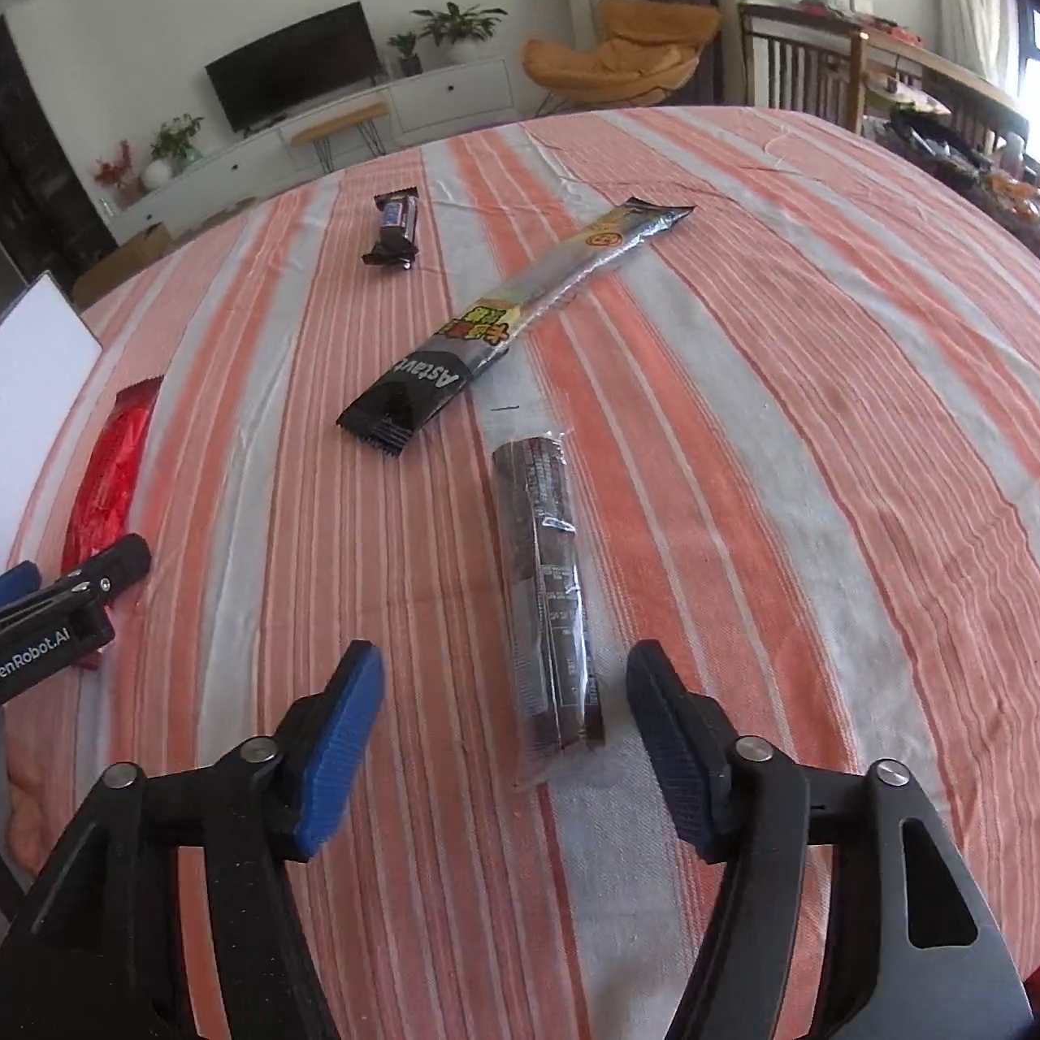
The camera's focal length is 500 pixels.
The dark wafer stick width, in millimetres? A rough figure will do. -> 19
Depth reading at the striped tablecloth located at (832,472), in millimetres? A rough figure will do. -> 140
